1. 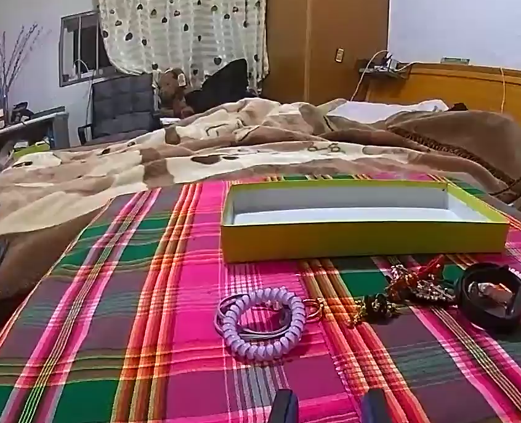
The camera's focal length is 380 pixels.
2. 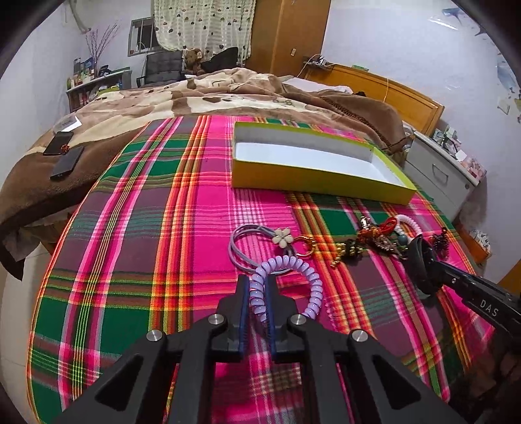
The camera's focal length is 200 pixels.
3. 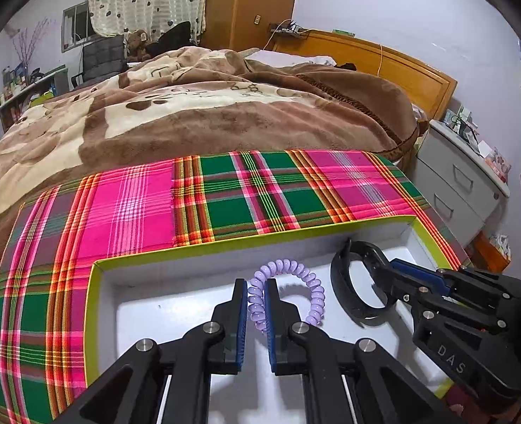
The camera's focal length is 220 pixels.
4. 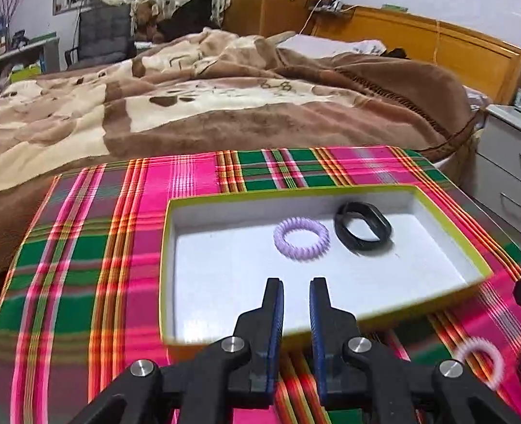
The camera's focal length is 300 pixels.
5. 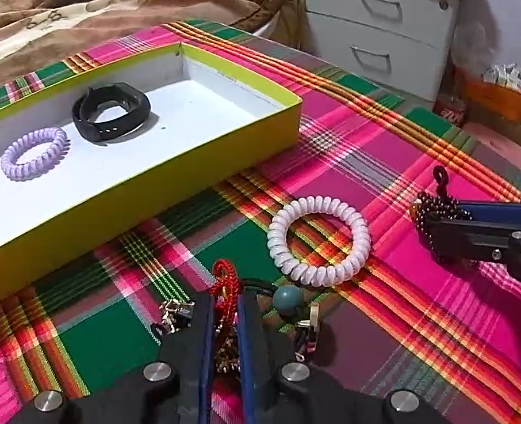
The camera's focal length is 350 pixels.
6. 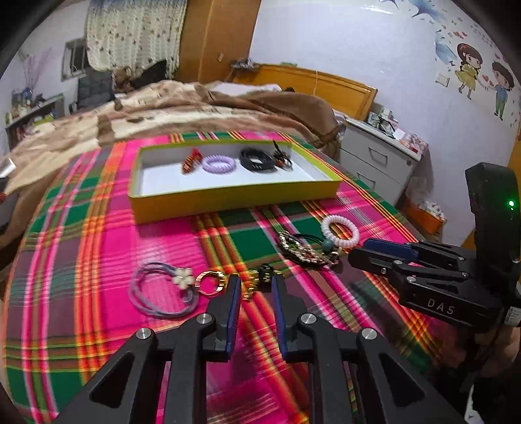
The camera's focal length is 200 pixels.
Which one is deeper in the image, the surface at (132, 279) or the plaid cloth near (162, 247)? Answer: The plaid cloth near (162, 247)
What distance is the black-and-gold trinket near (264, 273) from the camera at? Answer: 16.4 centimetres
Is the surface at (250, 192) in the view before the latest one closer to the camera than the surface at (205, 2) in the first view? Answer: Yes
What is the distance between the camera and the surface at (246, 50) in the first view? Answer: 272.9 centimetres
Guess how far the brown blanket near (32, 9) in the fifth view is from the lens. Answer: 77.4 centimetres
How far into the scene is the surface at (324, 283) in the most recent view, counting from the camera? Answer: 17.4 centimetres
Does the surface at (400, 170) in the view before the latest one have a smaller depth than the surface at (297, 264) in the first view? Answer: Yes
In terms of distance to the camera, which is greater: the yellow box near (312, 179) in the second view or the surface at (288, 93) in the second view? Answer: The surface at (288, 93) in the second view
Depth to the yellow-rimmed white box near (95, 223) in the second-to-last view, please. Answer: 15.6 centimetres
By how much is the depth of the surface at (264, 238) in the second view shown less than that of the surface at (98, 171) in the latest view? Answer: 7.1 centimetres
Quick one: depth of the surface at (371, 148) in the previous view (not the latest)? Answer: 24.0 centimetres
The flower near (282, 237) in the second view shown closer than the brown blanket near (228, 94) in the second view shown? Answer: Yes
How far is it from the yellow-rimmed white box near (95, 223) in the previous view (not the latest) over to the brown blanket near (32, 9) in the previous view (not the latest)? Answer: 106.2 centimetres
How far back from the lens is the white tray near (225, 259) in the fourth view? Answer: 26.4 centimetres
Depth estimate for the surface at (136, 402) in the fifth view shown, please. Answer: 6.5 centimetres
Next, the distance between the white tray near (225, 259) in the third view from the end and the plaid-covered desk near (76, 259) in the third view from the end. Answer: 15.2 centimetres
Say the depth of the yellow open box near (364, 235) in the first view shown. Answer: 32.3 centimetres
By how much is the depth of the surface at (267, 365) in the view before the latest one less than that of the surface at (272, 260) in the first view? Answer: 24.6 centimetres
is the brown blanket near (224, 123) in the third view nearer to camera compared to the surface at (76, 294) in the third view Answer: No
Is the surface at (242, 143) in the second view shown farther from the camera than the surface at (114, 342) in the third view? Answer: Yes
